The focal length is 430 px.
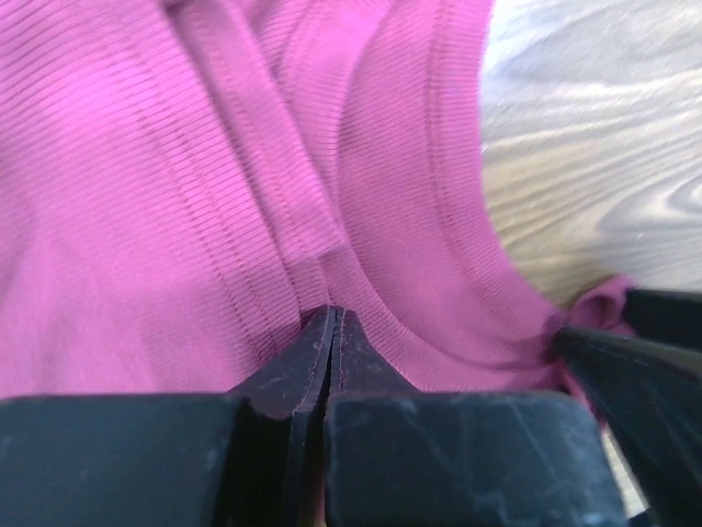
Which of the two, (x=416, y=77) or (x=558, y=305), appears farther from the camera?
(x=558, y=305)

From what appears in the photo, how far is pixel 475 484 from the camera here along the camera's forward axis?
29 mm

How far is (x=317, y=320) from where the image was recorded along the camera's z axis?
12.8 cm

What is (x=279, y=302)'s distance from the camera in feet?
0.443

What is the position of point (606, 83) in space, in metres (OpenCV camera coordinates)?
(0.092, -0.068, 0.155)

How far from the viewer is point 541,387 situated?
181 mm

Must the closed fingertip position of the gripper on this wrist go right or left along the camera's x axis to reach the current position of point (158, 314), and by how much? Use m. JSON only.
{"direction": "left", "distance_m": 0.053}

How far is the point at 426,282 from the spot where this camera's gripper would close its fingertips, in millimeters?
35

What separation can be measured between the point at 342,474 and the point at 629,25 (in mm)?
185

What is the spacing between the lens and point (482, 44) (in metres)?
0.136

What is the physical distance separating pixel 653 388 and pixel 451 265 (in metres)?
0.075

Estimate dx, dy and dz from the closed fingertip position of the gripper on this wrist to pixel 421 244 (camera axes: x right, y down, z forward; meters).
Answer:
(0.030, -0.025, 0.004)

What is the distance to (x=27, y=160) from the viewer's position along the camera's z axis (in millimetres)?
111

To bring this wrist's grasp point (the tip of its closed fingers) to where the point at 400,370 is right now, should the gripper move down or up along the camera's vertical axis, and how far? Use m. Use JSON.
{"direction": "down", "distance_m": 0.021}

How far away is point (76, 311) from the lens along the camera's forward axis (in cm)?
12.6

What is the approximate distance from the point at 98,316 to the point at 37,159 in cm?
4.6

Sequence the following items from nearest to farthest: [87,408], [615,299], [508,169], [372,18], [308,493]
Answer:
[87,408] → [308,493] → [372,18] → [508,169] → [615,299]

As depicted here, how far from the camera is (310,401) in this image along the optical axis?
72 millimetres

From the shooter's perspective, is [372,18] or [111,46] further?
[372,18]

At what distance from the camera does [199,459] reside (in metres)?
0.031

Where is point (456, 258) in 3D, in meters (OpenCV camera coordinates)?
(0.038, -0.004, 0.158)

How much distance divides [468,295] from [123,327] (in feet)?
0.391

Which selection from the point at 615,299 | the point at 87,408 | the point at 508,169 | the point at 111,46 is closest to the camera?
the point at 87,408

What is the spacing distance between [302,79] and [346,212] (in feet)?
0.139

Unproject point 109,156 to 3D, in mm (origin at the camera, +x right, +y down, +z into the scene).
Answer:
(-65, -30, 112)

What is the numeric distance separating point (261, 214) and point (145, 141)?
36 millimetres

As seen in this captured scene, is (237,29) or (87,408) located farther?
(237,29)
